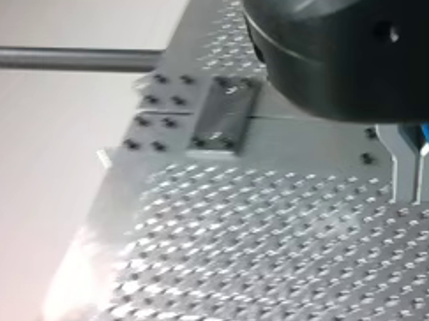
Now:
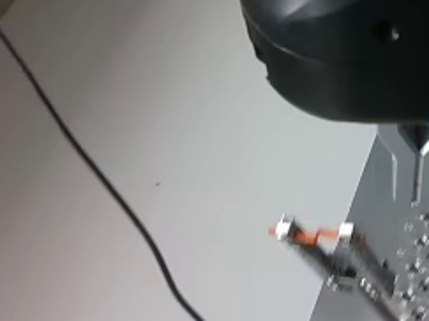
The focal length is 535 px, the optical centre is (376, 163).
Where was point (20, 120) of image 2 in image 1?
out of view
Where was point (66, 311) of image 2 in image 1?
out of view
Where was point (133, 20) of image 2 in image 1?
out of view
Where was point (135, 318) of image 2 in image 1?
out of view
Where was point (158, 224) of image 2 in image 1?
out of view
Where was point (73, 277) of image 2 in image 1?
out of view
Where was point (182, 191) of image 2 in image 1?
out of view
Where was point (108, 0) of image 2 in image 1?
out of view
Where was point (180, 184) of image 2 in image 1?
out of view
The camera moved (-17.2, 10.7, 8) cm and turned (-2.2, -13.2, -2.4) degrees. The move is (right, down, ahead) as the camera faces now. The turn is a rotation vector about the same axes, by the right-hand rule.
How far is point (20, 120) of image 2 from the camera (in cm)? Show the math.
Same point in image 1: out of view, so can't triangulate
Depth by eye ≈ 169.4 cm
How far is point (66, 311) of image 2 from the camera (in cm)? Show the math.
Same point in image 1: out of view, so can't triangulate
Depth by eye ≈ 123.8 cm
